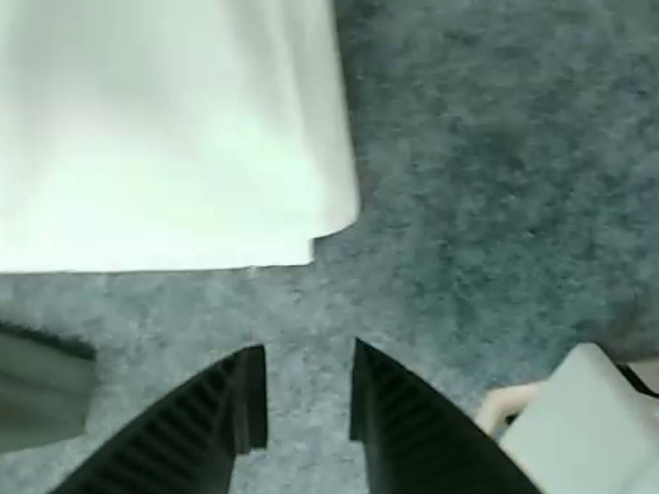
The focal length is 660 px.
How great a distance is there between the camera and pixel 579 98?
0.580ft

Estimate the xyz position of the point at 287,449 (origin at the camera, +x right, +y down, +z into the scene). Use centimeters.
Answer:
(-1.4, 6.7, 21.5)

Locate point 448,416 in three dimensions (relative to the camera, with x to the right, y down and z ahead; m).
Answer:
(0.019, 0.028, 0.108)

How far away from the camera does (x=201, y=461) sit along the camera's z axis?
0.327 feet

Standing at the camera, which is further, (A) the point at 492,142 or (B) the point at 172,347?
(B) the point at 172,347

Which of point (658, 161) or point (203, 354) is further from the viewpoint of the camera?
point (203, 354)

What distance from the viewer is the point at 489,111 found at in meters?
0.18

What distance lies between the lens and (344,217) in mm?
188

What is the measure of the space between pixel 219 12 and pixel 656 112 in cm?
11.6

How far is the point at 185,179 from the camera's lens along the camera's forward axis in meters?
0.18

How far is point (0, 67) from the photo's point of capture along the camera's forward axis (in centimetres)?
16.8

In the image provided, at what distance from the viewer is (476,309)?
7.71 inches

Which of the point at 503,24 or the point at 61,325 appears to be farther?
the point at 61,325

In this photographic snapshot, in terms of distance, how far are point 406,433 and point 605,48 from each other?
0.12m

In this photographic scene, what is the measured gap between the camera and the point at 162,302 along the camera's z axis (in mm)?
196

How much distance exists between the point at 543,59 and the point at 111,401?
6.40 inches

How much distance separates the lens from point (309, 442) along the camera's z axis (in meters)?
0.21

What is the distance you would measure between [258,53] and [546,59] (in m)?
0.07

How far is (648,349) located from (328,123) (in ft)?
0.37

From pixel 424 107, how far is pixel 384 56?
0.69 inches

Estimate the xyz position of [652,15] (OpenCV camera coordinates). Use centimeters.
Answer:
(8.1, -5.8, 17.0)
